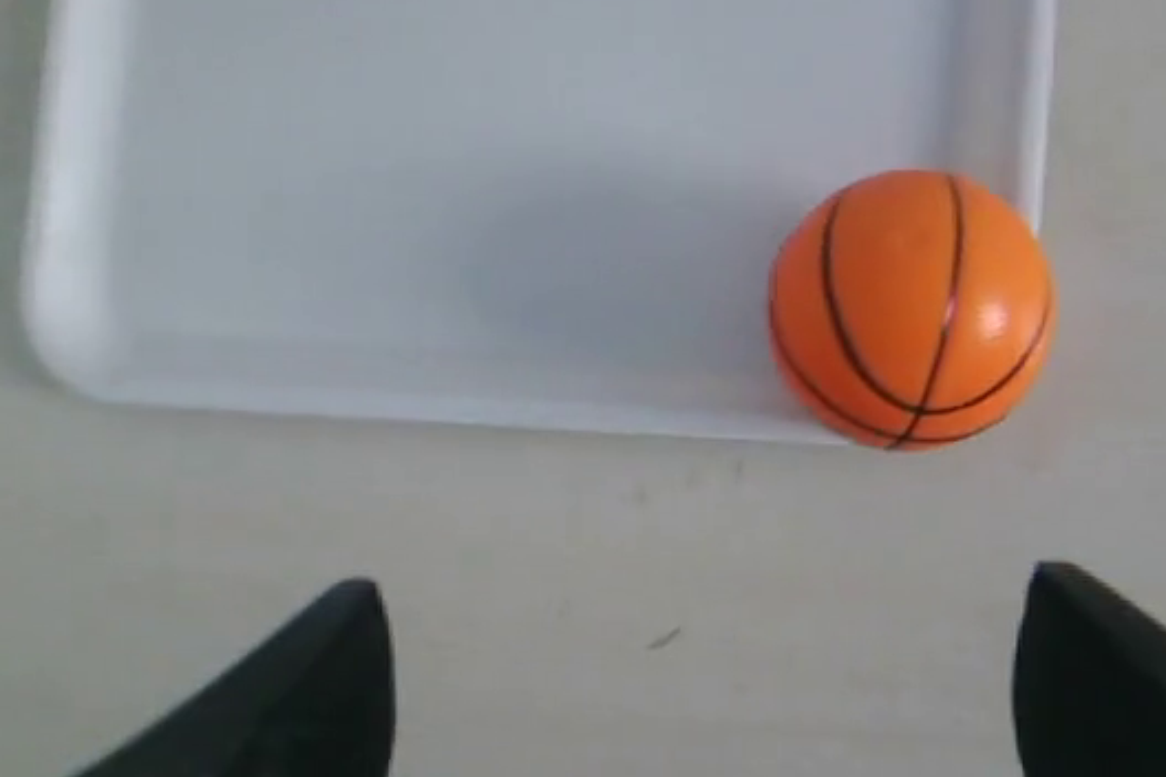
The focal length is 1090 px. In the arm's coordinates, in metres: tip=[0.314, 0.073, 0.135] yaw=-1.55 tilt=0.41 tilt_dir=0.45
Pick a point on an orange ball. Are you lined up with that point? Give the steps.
Orange ball: pixel (908, 312)
Spot straight below the gripper: (805, 507)
Gap right in the image ≈ 0.023 m
Gap up in the image ≈ 0.045 m
Image right, in the arm's axes = (cos(yaw), sin(yaw)) = (cos(-1.55), sin(-1.55)) = (0.021, -1.000)
Image up, in the arm's axes = (-sin(yaw), cos(yaw)) = (1.000, 0.021)
Move = gap right × image right + gap up × image up = 0.023 × (0.021, -1.000) + 0.045 × (1.000, 0.021) = (0.045, -0.022) m
New position = tip + move = (0.314, 0.073) + (0.045, -0.022) = (0.359, 0.051) m
Length of the move = √(0.045² + (-0.022)²) = 0.050 m
Lined up (within 0.02 m)? 0.050 ≥ 0.02, so no
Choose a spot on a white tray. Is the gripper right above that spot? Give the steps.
White tray: pixel (444, 142)
Spot straight below the gripper: (805, 507)
Gap right in the image ≈ -0.097 m
Gap up in the image ≈ 0.092 m
Image right, in the arm's axes = (cos(yaw), sin(yaw)) = (cos(-1.55), sin(-1.55)) = (0.021, -1.000)
Image up, in the arm's axes = (-sin(yaw), cos(yaw)) = (1.000, 0.021)
Move = gap right × image right + gap up × image up = -0.097 × (0.021, -1.000) + 0.092 × (1.000, 0.021) = (0.090, 0.099) m
New position = tip + move = (0.314, 0.073) + (0.090, 0.099) = (0.404, 0.172) m
Length of the move = √(0.090² + 0.099²) = 0.134 m
Lined up (within 0.02 m)? 0.134 ≥ 0.02, so no
